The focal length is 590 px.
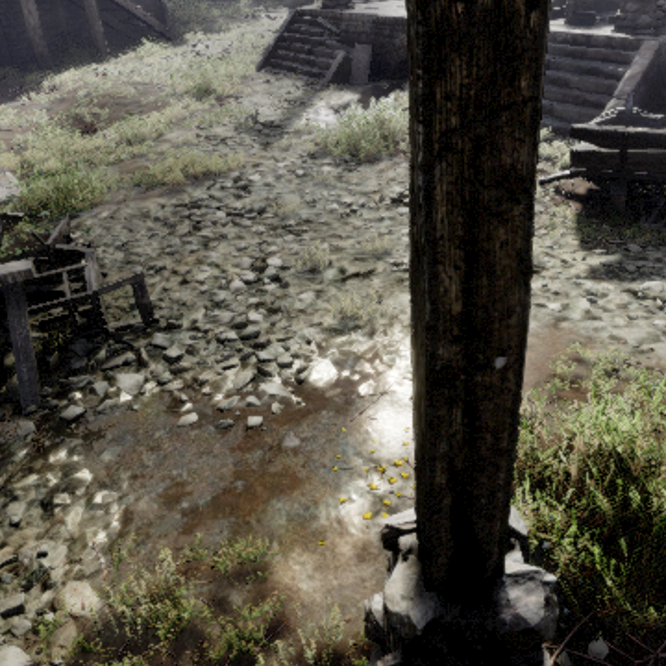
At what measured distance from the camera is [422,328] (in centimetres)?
164

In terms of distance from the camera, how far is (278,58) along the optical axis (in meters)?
17.2

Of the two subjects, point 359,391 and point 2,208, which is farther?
point 2,208

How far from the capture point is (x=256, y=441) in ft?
15.5

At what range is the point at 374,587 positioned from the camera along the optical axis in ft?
12.0

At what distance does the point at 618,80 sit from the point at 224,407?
890 centimetres

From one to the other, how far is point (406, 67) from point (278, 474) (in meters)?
13.3

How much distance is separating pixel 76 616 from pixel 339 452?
72.0 inches

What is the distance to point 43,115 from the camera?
1574 centimetres

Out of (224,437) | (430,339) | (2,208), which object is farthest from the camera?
(2,208)

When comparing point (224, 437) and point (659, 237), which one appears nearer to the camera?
point (224, 437)

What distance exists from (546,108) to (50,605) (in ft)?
33.7

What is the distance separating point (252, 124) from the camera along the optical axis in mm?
12192

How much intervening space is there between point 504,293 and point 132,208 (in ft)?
27.0

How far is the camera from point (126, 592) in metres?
3.69

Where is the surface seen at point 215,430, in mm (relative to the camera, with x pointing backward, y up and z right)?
(-4856, -714, -889)

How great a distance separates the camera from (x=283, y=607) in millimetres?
3641

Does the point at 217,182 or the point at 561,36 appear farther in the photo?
the point at 561,36

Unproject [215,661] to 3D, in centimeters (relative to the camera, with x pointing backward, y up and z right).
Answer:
(-344, -167, -59)

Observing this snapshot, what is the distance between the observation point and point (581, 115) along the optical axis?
9.75 metres

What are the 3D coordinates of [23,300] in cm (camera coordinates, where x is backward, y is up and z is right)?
(-550, 33, -272)

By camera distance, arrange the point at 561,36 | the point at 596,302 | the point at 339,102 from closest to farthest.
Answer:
the point at 596,302 < the point at 561,36 < the point at 339,102

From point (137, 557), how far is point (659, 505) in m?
3.17
